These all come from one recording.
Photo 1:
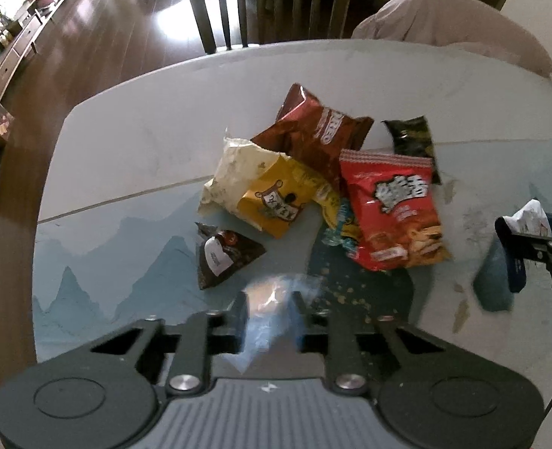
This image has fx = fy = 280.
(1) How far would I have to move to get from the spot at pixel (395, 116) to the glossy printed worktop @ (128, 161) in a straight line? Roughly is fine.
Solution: 306 millimeters
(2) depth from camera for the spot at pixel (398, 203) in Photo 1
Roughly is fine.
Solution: 218 millimeters
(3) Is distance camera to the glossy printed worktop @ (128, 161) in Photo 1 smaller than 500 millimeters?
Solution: Yes
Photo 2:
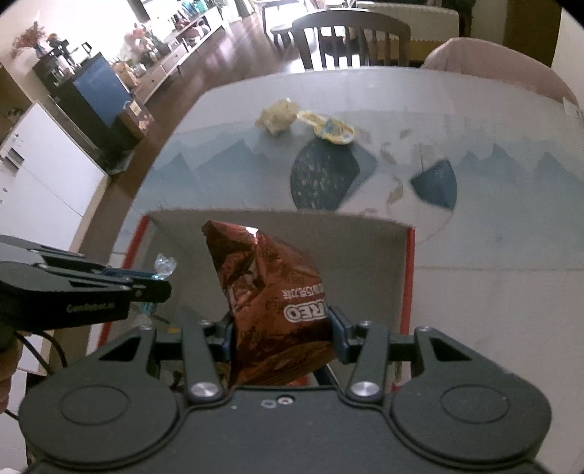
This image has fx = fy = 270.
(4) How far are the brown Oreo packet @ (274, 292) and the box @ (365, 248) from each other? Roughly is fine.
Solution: 146 millimeters
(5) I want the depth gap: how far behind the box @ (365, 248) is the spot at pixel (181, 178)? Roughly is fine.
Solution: 210 millimeters
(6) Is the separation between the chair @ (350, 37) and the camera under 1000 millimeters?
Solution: No
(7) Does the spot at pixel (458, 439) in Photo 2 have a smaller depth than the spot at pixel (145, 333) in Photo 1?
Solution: Yes
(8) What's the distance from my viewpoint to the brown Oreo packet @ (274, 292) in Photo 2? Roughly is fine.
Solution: 117 millimeters
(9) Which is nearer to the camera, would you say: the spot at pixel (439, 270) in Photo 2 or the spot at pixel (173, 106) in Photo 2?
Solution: The spot at pixel (439, 270) in Photo 2
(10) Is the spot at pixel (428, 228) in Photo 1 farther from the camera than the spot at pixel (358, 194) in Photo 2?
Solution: No
